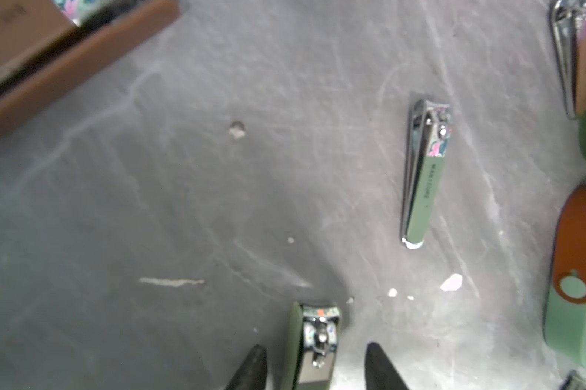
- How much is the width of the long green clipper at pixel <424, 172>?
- Roughly 1.7 cm
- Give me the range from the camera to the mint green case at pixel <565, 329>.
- Roughly 14.7 cm
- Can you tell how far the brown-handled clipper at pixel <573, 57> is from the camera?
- Roughly 12.6 cm
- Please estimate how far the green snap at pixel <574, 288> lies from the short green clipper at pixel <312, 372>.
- Roughly 15.5 cm
